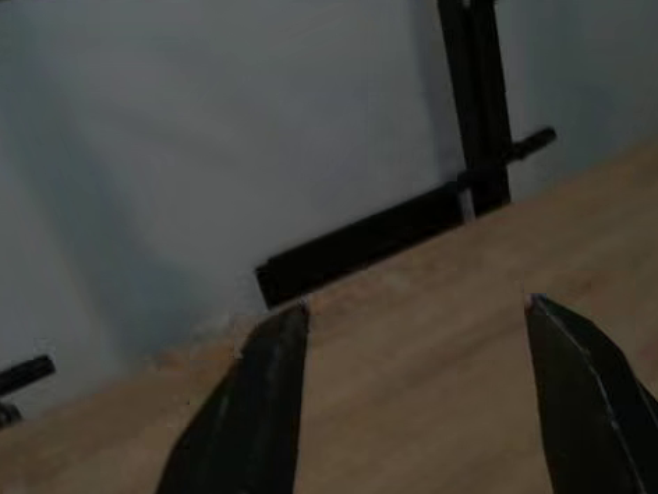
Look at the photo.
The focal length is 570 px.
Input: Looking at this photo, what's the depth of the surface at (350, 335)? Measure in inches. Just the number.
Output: 15.7
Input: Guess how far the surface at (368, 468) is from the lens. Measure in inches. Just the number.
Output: 11.6
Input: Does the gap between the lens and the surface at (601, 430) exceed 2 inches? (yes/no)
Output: yes
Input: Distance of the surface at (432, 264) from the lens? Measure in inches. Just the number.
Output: 17.9
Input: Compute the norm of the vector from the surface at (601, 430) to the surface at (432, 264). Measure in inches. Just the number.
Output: 15.2
